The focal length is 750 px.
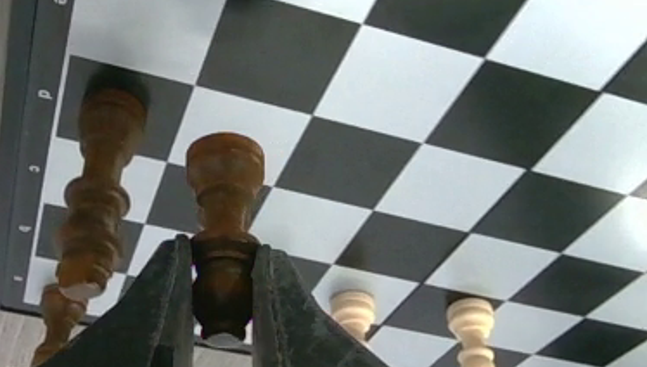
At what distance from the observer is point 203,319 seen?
136 millimetres

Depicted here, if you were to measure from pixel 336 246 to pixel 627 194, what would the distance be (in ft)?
0.281

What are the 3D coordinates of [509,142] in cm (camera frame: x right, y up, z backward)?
(4.9, 1.1, -20.6)

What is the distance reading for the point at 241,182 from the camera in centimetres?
15.2

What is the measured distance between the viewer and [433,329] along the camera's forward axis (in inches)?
11.28

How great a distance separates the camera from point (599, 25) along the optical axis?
17.7 centimetres

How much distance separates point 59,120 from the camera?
7.62 inches

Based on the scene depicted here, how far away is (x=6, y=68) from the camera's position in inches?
7.20

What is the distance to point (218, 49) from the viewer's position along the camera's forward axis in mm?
177

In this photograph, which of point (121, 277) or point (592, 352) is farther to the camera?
point (592, 352)

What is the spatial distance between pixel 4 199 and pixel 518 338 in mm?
192

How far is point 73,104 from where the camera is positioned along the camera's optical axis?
0.189 metres

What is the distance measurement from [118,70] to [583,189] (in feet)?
0.441

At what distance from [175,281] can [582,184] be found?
0.475 feet

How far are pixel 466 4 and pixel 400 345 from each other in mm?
162

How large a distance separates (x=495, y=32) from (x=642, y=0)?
3.1 centimetres

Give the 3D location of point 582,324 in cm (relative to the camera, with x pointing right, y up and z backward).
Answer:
(9.2, -5.1, -28.4)

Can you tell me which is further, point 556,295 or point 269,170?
point 556,295

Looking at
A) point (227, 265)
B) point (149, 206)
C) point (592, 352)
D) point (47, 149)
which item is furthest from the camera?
point (592, 352)

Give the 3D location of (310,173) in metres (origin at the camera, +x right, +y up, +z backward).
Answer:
(-0.004, 0.003, -0.214)

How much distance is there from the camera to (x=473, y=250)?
0.246 meters

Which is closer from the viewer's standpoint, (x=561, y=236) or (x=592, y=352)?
(x=561, y=236)

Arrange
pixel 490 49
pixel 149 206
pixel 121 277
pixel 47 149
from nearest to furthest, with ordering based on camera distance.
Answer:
1. pixel 490 49
2. pixel 47 149
3. pixel 149 206
4. pixel 121 277
